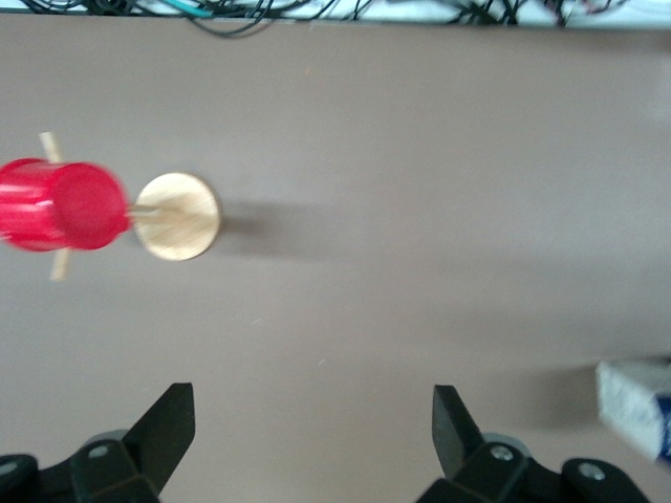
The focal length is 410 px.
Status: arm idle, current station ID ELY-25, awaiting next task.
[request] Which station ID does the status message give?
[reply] ELY-25
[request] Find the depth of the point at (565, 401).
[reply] 544 millimeters
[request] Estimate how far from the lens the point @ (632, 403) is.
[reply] 465 millimeters
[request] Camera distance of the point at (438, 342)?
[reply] 558 millimeters
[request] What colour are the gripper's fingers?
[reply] Black
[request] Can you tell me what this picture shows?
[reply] A robot gripper's two black fingers reach over a plain grey-beige surface with a red cup hung on a wooden stand, a white and blue item at the right edge, and a tangle of cables along the top.
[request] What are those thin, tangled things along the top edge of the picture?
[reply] Cables
